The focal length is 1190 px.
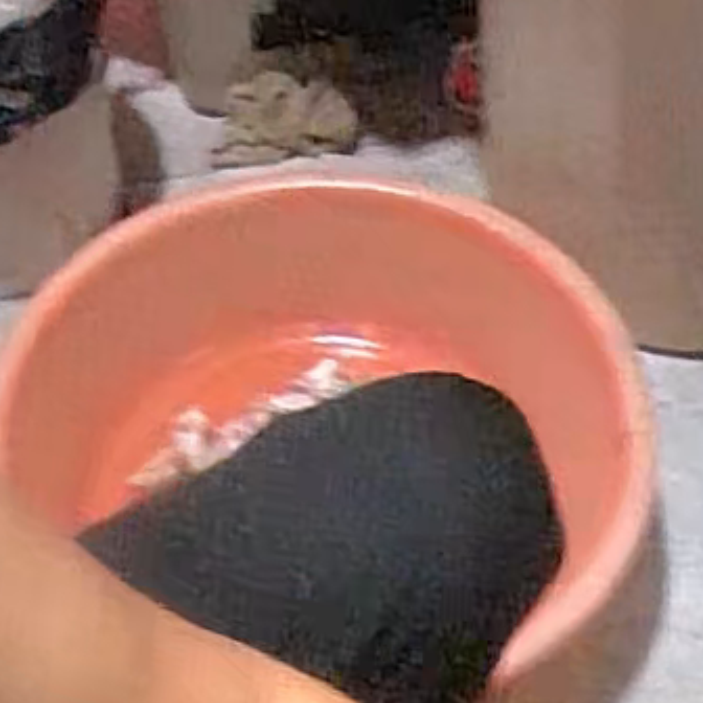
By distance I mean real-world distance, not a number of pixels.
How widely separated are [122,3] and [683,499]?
108.6cm

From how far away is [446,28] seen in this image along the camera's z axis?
1.375m

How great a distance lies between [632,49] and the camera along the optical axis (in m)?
1.360

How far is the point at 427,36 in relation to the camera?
1396mm

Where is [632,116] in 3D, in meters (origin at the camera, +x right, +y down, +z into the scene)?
(0.336, -0.283, 1.435)

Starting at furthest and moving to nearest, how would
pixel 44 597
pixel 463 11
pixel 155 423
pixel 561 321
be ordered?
1. pixel 463 11
2. pixel 155 423
3. pixel 561 321
4. pixel 44 597

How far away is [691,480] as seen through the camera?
108.3 cm

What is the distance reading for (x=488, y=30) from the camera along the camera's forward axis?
53.36 inches

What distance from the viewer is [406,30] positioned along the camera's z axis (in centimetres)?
140.1

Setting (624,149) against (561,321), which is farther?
(624,149)

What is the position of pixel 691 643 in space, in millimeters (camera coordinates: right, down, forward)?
(272, 234, 985)

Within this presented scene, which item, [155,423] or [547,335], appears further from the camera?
[155,423]

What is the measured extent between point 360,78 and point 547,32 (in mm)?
251

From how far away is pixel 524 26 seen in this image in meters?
1.360

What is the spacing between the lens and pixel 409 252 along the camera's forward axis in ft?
3.433

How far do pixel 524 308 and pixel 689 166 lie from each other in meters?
0.531

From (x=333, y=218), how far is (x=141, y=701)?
0.763 meters

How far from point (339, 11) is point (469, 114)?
0.667 feet

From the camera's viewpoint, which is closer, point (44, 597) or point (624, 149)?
point (44, 597)

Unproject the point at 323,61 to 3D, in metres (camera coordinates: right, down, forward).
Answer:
(-0.037, -0.375, 1.519)

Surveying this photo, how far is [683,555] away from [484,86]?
0.636 m

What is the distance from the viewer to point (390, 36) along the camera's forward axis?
4.668 ft

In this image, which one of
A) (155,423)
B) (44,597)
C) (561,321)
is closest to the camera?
(44,597)
